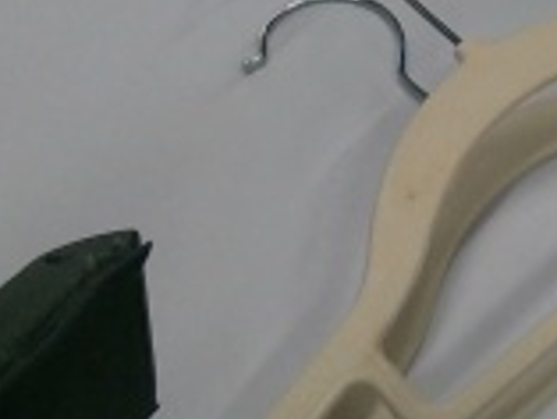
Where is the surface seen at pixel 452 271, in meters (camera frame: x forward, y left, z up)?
(0.203, -0.047, -0.017)

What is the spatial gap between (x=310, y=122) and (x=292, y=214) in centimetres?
3.4

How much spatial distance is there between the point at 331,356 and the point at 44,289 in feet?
0.385

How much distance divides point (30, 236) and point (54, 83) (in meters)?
0.057

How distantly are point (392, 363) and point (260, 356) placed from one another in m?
0.033

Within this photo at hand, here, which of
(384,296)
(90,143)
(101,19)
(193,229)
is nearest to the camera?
(384,296)

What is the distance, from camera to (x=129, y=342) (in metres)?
0.091

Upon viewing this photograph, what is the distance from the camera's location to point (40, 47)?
0.868 ft

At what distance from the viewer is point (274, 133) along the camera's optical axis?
236mm

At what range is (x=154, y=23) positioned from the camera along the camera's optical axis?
26.7 cm

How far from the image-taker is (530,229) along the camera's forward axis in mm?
208

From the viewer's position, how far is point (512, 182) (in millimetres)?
217

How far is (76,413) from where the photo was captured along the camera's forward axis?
8.0 cm

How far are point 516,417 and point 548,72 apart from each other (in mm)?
93

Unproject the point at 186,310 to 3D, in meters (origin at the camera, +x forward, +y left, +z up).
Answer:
(0.206, 0.023, -0.026)

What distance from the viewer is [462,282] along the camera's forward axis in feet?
0.661

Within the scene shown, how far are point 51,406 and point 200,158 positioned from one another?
0.161m

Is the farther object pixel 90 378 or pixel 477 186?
pixel 477 186

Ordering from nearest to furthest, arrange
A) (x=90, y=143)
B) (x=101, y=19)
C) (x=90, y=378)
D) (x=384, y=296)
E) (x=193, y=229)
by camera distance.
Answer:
(x=90, y=378) → (x=384, y=296) → (x=193, y=229) → (x=90, y=143) → (x=101, y=19)

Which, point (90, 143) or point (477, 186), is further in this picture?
point (90, 143)

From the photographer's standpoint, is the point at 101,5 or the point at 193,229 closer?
the point at 193,229

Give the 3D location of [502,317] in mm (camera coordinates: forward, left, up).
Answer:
(195, -58, -28)

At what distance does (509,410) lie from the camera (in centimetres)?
17.9
